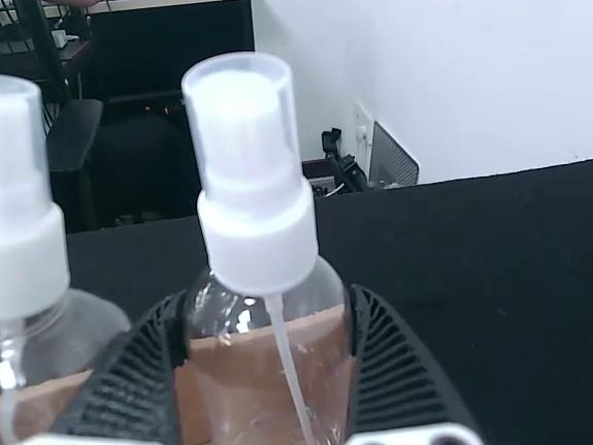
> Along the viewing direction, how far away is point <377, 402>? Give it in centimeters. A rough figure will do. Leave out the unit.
9
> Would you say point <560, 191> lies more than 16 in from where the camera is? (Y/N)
N.
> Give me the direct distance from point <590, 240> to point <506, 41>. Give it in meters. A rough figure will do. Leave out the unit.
0.49
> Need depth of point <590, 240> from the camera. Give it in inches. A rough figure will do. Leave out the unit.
11
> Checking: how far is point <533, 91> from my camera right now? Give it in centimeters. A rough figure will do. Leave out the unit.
63
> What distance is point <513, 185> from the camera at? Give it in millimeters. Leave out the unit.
313
